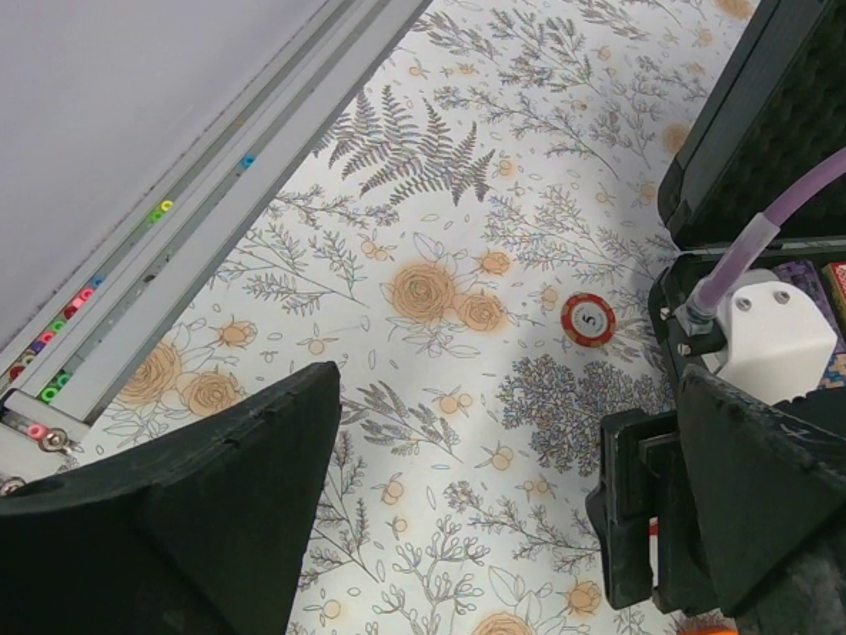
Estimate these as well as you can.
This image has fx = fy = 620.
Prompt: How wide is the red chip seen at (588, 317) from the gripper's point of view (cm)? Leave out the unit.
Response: 3.9

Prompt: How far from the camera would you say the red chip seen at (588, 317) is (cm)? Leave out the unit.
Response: 43.1

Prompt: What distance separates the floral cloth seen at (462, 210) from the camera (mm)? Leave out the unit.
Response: 443

